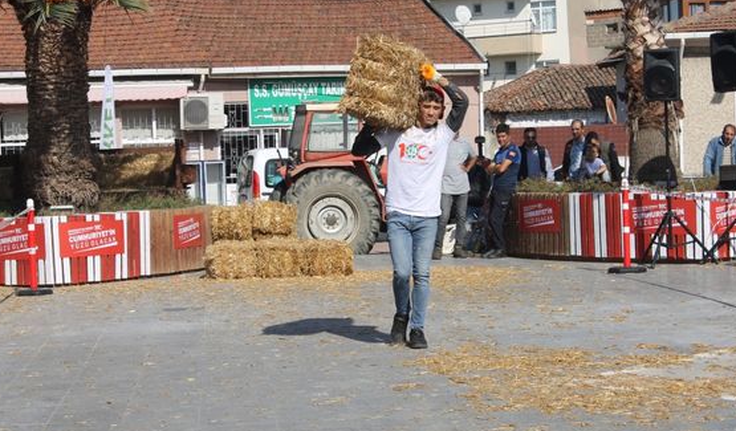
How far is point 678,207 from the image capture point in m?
18.8

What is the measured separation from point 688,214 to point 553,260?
86.8 inches

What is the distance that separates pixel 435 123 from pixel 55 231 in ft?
26.1

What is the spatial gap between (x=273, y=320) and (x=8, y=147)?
22.8 meters

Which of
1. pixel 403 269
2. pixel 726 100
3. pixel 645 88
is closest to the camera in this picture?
pixel 403 269

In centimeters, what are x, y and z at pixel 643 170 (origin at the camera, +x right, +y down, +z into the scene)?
(392, -64, 2116)

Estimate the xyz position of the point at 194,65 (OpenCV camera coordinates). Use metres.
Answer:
(-4.16, -3.58, 35.59)

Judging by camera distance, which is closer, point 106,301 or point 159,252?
point 106,301

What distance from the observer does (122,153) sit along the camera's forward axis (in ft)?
79.4

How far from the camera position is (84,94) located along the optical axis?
64.0 feet

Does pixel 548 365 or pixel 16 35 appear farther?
pixel 16 35

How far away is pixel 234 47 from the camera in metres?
37.2

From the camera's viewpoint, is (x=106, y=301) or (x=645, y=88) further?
(x=645, y=88)

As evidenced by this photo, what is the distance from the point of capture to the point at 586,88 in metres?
61.7

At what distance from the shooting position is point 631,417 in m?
8.43

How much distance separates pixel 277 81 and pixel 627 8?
16.0m

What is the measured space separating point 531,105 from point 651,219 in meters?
42.5

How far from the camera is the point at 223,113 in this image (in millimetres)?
34995

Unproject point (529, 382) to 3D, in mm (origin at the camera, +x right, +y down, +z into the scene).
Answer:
(1052, 1086, 9672)

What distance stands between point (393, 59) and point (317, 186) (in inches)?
408

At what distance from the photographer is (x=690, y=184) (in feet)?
65.8

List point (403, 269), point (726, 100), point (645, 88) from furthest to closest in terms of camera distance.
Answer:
point (726, 100) → point (645, 88) → point (403, 269)

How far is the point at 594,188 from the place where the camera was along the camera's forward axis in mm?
19986
